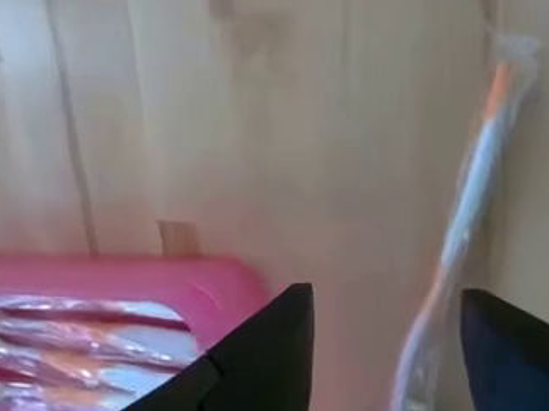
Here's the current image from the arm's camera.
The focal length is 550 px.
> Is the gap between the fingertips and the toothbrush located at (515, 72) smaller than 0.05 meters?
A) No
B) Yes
A
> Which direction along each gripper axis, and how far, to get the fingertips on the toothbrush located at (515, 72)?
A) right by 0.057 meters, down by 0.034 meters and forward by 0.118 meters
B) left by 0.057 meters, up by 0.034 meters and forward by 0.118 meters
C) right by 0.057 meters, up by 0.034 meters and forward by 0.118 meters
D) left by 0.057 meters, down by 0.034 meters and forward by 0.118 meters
C
